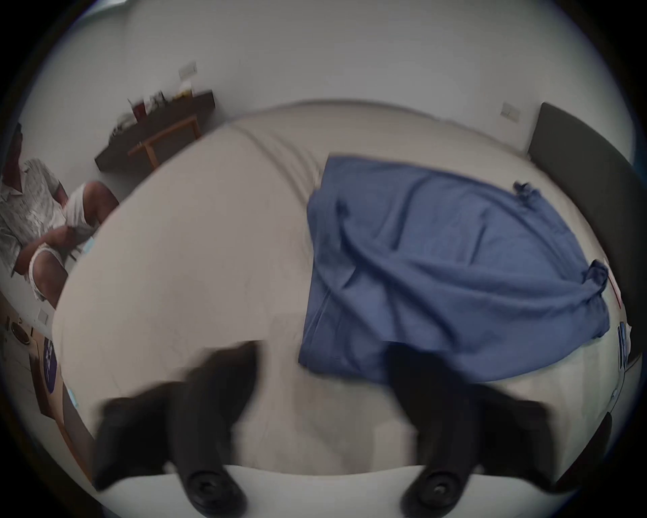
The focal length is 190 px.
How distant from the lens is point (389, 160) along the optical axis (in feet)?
1.134

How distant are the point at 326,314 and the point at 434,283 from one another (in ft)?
0.358

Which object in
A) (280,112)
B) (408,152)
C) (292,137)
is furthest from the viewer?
(280,112)

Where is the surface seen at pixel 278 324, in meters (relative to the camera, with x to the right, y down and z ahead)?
(-0.039, 0.056, 0.156)

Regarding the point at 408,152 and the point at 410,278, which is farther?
the point at 408,152

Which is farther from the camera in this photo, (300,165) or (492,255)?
(300,165)

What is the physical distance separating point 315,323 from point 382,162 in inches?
12.84

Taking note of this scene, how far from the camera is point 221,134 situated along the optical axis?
601mm

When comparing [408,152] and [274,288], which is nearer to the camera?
[274,288]

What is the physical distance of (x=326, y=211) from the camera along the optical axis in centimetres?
23.5

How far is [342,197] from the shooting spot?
0.848 feet

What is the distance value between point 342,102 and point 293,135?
0.752 meters

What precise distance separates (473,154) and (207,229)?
0.738 m

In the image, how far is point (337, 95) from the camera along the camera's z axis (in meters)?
0.866

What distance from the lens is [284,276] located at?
187 mm

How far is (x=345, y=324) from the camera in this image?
6.06 inches

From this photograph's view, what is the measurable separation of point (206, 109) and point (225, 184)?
1311 mm

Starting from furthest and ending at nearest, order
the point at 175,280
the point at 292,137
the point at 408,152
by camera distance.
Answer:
the point at 292,137, the point at 408,152, the point at 175,280

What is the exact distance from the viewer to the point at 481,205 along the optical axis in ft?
0.828

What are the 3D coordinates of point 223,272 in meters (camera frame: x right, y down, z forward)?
(-0.111, 0.014, 0.193)

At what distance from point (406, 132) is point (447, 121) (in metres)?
0.686

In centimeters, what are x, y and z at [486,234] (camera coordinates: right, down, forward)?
(23.3, -3.6, 20.9)

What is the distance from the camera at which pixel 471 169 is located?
35.2 centimetres
